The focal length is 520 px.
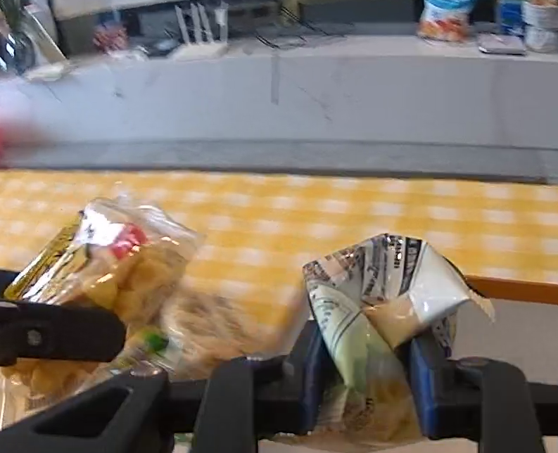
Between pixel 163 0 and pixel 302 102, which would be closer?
pixel 302 102

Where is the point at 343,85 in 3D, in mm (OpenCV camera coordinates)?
(198, -447, 1634)

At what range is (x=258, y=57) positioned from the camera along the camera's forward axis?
1671mm

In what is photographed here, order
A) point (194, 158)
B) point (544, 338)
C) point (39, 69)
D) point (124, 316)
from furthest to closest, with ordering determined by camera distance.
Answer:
point (39, 69) > point (194, 158) > point (544, 338) > point (124, 316)

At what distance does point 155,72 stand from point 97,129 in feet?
1.27

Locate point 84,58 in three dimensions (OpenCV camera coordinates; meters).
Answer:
(-0.862, -0.703, 2.100)

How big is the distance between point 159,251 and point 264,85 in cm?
159.8

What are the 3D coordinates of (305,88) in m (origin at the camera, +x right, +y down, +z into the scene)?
(0.080, -0.446, 1.677)

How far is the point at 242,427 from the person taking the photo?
75mm

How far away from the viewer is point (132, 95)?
74.49 inches

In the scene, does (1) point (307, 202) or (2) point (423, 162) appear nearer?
(1) point (307, 202)

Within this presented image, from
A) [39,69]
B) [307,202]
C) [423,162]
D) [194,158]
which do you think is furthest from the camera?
[39,69]

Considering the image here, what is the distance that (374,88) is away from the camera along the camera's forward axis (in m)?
1.61

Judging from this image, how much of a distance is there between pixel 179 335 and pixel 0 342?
0.29 m

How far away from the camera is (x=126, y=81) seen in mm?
1871

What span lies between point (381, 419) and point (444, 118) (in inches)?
62.92

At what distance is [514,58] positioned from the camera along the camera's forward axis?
1415 millimetres

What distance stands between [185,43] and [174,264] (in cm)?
190.3

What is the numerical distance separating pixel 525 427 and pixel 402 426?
5.3 centimetres

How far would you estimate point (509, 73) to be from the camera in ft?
4.73

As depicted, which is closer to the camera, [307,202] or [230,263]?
[230,263]

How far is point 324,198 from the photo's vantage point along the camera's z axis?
649 millimetres

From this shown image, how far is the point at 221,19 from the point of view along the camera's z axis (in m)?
1.84
